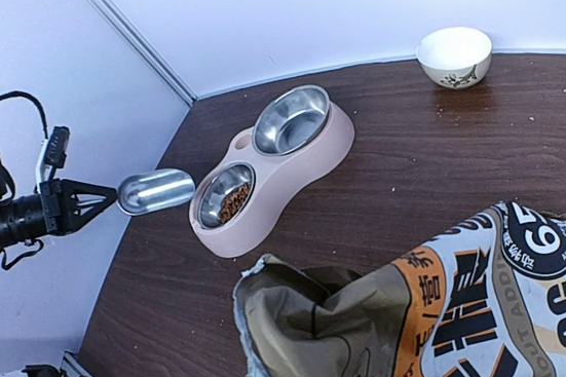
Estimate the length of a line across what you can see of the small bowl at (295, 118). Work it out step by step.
Physical span: about 13.8 cm
Edges: (254, 147), (328, 97)
Apparent span = sqrt((328 - 254)^2 + (147 - 97)^2) = 89 px
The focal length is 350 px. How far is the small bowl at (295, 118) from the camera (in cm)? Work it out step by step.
Depth = focal length * physical span / apparent span = 350 * 13.8 / 89 = 54.3 cm
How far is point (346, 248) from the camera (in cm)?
43.9
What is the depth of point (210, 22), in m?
0.63
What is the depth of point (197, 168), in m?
0.67
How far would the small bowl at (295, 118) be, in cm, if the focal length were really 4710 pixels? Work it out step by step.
Depth = focal length * physical span / apparent span = 4710 * 13.8 / 89 = 730.3 cm
